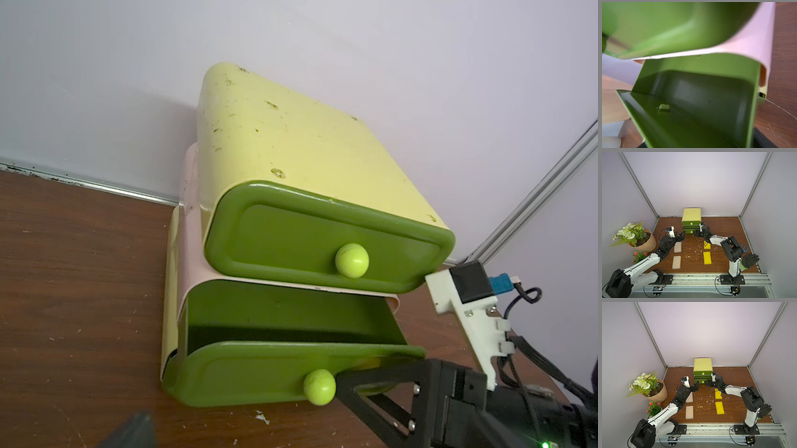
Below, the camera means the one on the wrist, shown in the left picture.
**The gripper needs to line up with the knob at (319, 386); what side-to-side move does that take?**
My estimate is 0.4 inches right.

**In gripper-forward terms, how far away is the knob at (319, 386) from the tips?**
The knob at (319, 386): 4.1 inches.

